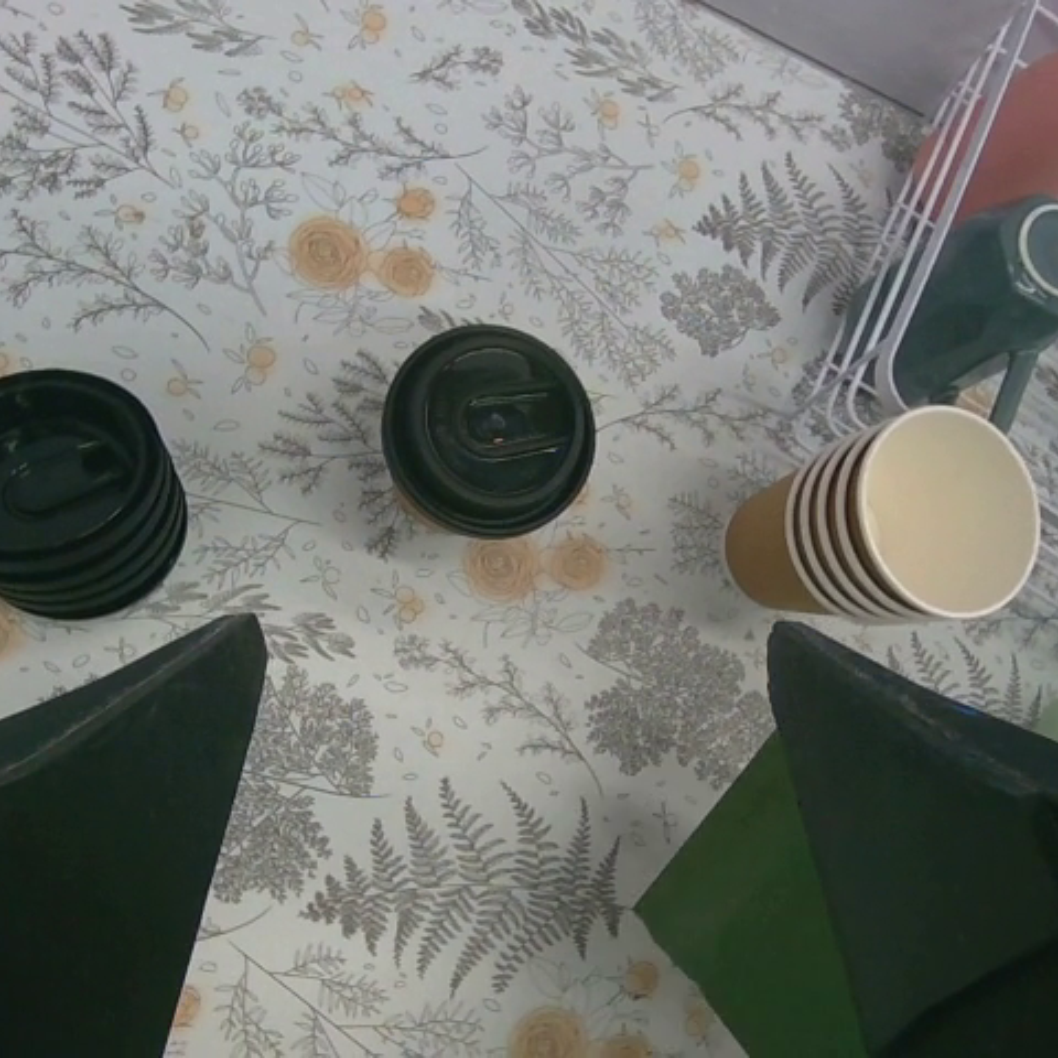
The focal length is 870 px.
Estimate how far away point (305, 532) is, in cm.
42.0
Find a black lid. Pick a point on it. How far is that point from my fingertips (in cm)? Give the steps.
Where the fingertips would meet: pixel (512, 641), depth ~ 14.9 cm
Black lid: pixel (486, 424), depth ~ 34.4 cm
Forward = object depth - fingertip depth = 34.4 - 14.9 = 19.5 cm
Right of the fingertips ~ -1.2 cm
Down from the fingertips ~ -6.3 cm
Straight-line distance = sqrt(forward**2 + right**2 + down**2) = sqrt(19.5**2 + (-1.2)**2 + (-6.3)**2) = 20.5 cm
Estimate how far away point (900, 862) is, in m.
0.099
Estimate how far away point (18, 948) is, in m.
0.080
